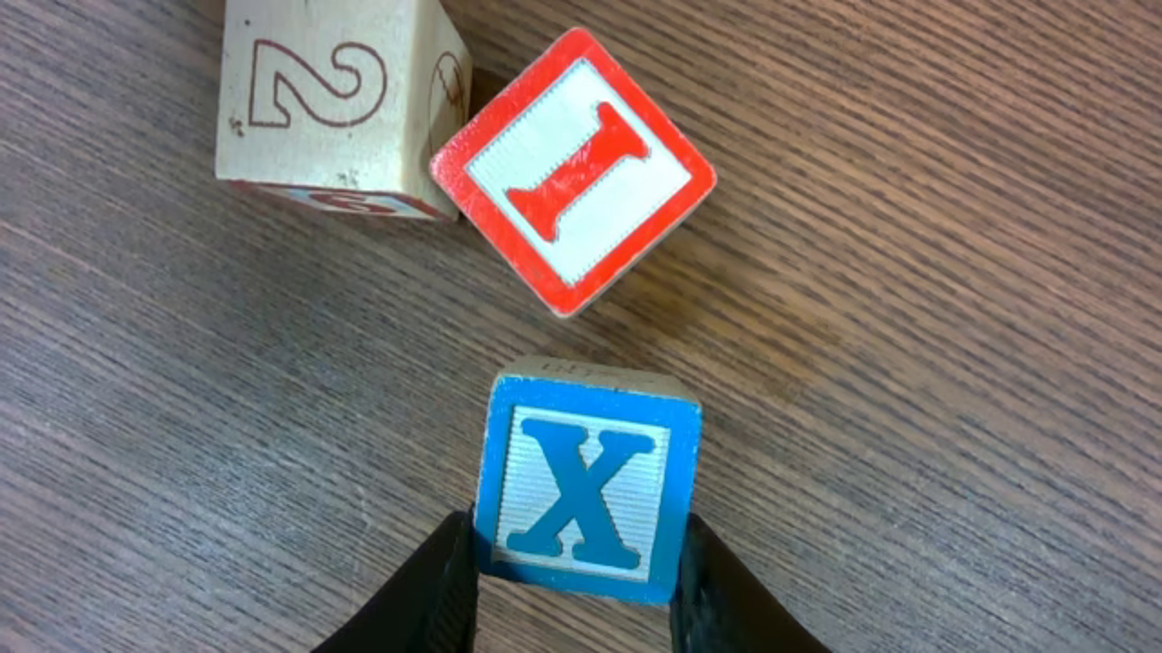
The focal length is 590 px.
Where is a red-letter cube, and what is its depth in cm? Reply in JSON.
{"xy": [571, 169], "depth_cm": 8.1}
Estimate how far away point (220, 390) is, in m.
0.117
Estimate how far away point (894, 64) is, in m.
0.109
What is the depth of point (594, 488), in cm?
8.2
